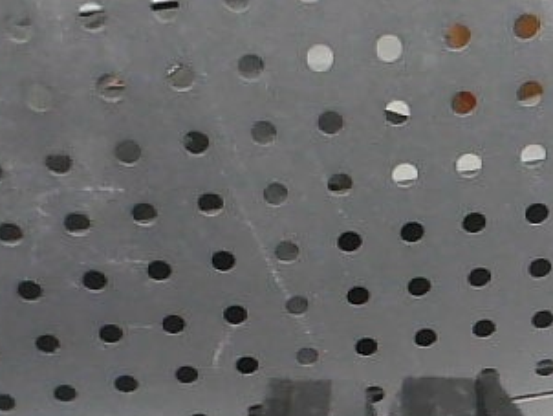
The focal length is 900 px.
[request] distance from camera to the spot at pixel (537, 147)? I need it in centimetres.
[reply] Estimated at 21.5cm.
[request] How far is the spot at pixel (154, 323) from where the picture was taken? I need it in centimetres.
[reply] I'd estimate 23.9cm.
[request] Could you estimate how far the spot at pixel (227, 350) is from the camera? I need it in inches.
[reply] Depth: 9.5in.
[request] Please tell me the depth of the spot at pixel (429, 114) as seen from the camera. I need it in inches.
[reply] 8.3in or so.
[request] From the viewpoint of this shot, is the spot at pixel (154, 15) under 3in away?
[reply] No
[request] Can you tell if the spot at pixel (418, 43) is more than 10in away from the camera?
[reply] No
